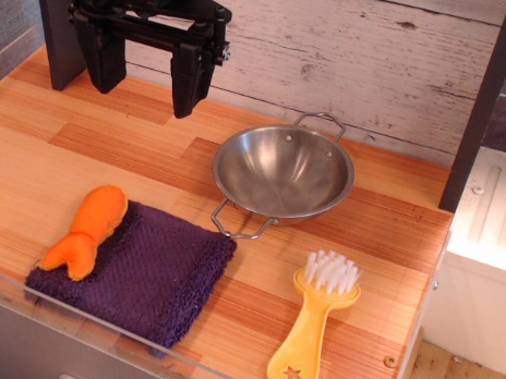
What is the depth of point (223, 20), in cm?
34.1
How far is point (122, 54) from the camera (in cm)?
41.3
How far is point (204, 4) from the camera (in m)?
0.351
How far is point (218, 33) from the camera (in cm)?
35.0
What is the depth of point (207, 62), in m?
0.362
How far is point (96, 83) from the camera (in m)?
0.404
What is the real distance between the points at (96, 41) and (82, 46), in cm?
1.1
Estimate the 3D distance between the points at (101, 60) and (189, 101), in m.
0.061
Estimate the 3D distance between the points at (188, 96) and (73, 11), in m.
0.086
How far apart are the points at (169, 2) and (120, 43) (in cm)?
6.2
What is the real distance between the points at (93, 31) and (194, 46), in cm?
6.5
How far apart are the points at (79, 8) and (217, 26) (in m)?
0.087
